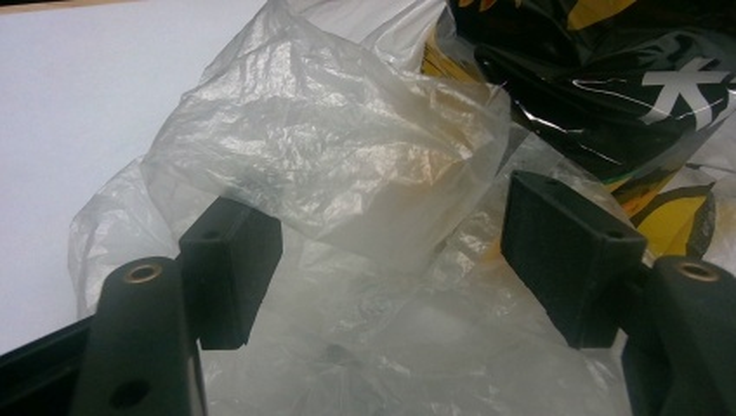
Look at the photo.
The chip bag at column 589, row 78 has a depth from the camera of 12.7 centimetres.
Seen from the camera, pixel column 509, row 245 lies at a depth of 10.7 centimetres.
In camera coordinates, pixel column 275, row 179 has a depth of 9.7 centimetres.
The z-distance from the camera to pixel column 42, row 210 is 17.2 centimetres.
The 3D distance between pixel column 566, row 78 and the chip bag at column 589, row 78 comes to 0.7 centimetres.
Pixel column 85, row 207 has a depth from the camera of 17.1 centimetres.
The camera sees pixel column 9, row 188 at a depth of 17.8 centimetres.
